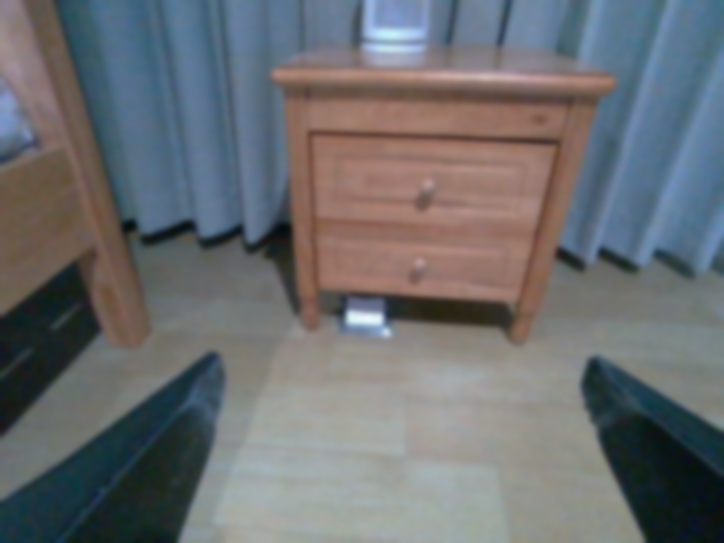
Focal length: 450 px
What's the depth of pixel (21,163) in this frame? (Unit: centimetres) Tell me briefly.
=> Roughly 57.0 cm.
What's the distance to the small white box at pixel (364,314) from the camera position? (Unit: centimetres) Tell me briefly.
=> Maybe 92.7 cm.
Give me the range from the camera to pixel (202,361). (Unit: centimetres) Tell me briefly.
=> Approximately 9.4 cm.
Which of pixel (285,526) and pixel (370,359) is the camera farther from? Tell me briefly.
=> Pixel (370,359) is farther.
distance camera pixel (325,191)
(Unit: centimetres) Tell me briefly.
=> Roughly 71.4 cm.
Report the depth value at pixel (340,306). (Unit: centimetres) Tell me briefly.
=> It's about 98.9 cm away.
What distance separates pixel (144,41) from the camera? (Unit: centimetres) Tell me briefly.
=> 87.1 cm or so.
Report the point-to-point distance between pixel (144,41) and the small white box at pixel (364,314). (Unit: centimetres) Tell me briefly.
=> About 68.9 cm apart.
